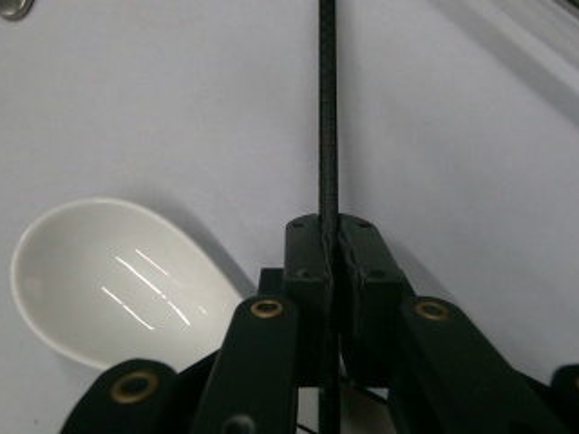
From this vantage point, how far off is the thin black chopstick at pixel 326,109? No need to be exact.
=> About 12 centimetres
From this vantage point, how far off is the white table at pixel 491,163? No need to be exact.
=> About 12 centimetres
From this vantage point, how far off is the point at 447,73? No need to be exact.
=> About 13 centimetres
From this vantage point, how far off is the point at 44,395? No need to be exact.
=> About 11 centimetres
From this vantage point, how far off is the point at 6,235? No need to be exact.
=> About 13 centimetres
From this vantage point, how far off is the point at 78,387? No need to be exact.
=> About 11 centimetres
